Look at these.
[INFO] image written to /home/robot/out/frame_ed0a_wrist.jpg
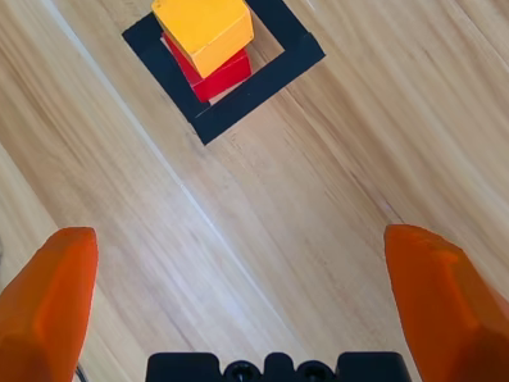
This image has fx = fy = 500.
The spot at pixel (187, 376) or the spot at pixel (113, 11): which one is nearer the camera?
The spot at pixel (187, 376).
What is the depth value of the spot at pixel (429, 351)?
119 mm.
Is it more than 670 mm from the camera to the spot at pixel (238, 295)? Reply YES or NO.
NO.
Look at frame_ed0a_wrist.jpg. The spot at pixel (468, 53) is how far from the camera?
341 mm.
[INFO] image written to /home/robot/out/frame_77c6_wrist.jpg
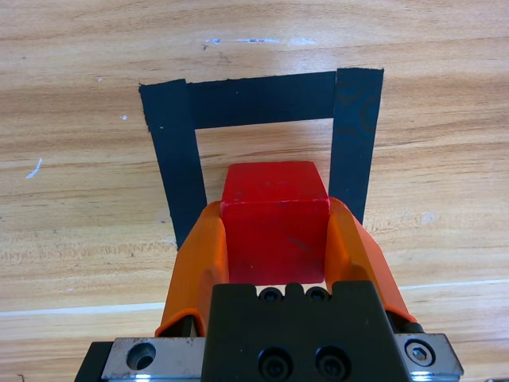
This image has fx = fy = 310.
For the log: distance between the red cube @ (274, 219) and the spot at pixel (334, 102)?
60 mm.
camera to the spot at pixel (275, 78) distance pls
130 mm.
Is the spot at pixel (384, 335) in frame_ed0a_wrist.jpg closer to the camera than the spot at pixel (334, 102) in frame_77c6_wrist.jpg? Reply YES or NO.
NO.
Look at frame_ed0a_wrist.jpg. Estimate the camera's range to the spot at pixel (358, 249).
336 mm.
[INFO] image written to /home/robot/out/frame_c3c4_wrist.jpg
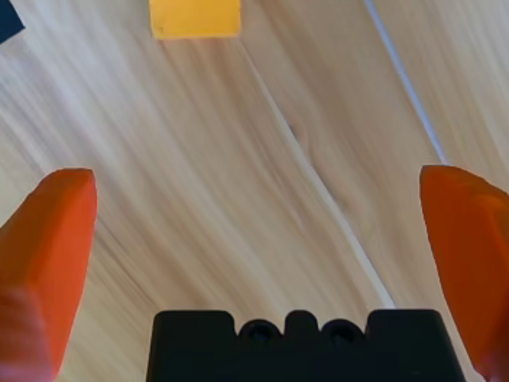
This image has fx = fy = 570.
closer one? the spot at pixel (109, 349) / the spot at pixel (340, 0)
The spot at pixel (340, 0).
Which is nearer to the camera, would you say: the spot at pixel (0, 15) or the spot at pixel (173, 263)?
The spot at pixel (0, 15).
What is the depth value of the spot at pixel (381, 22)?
291 mm.
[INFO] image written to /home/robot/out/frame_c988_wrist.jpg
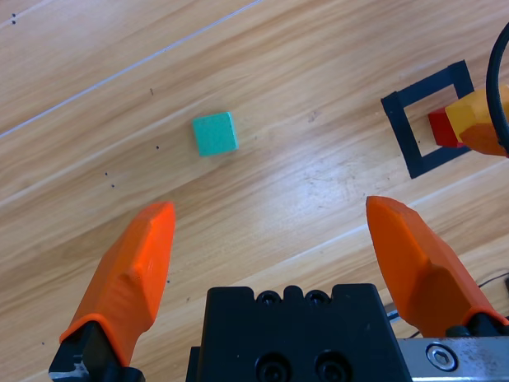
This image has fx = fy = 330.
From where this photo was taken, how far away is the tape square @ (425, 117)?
375 mm.
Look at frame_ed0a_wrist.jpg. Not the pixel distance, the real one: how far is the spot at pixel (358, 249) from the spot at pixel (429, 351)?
218 mm.
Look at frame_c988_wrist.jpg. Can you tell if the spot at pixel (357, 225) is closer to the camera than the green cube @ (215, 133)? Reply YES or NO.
NO.
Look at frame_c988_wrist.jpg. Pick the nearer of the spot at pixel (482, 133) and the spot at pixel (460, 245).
The spot at pixel (482, 133).
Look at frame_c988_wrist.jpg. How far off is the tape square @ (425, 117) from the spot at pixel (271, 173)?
189 mm.
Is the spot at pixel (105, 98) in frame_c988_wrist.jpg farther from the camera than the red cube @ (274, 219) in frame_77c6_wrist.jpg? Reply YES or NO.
YES.
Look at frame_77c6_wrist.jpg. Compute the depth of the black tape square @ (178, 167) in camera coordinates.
149 mm.
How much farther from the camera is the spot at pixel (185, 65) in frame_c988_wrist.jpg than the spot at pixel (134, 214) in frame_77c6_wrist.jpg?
198 mm.
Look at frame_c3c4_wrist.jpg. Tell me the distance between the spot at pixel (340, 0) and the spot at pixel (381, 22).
25 mm.
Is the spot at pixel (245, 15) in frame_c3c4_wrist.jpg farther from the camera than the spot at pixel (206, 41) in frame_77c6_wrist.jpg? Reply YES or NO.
YES.
